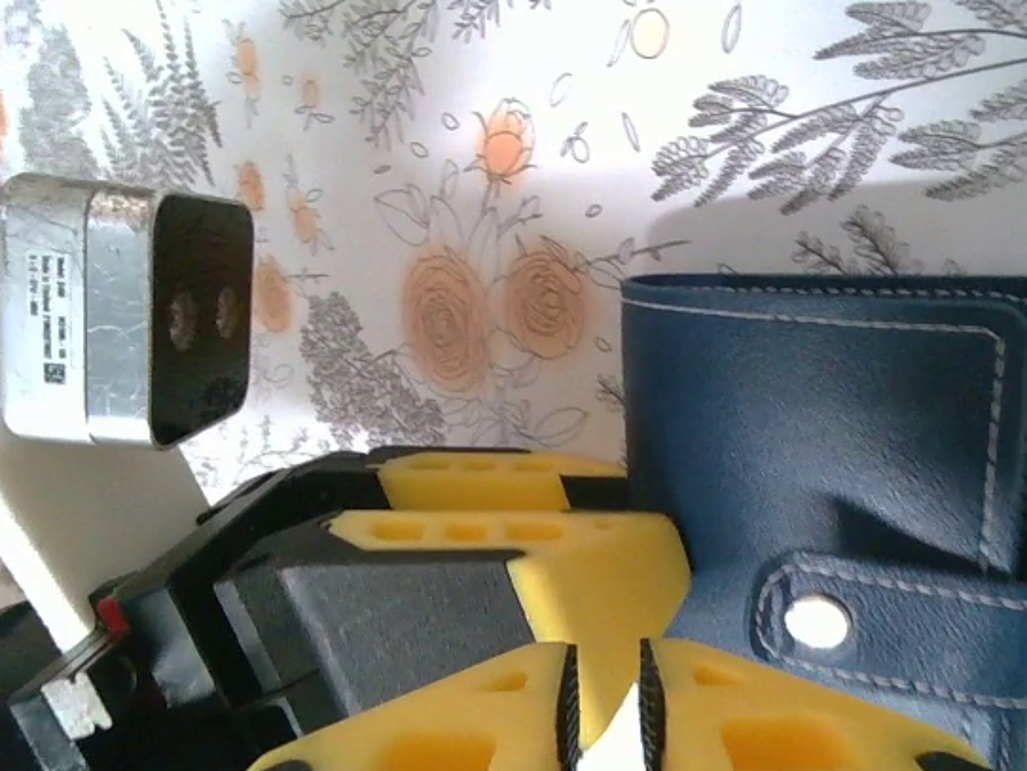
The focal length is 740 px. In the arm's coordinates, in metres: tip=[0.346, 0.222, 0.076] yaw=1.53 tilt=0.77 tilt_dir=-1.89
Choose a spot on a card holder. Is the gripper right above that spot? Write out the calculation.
Card holder: pixel (842, 438)
Spot straight below the gripper: (790, 549)
Gap right in the picture: about 0.007 m
Gap up in the picture: about 0.020 m
Picture right, in the arm's axes = (cos(yaw), sin(yaw)) = (cos(1.53), sin(1.53)) = (0.041, 0.999)
Picture up, in the arm's axes = (-sin(yaw), cos(yaw)) = (-0.999, 0.041)
Move = gap right * picture right + gap up * picture up = 0.007 * (0.041, 0.999) + 0.020 * (-0.999, 0.041) = (-0.020, 0.008) m
Goal = tip + move = (0.346, 0.222) + (-0.020, 0.008) = (0.326, 0.230) m
Length of the move = sqrt((-0.020)^2 + 0.008^2) = 0.022 m
Lined up (within 0.02 m)? 0.022 >= 0.02, so no
